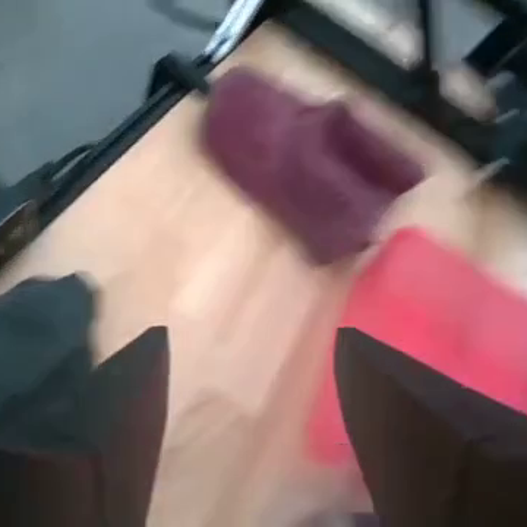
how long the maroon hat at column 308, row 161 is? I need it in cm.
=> 18.4 centimetres.
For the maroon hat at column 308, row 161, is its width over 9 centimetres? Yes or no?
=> Yes.
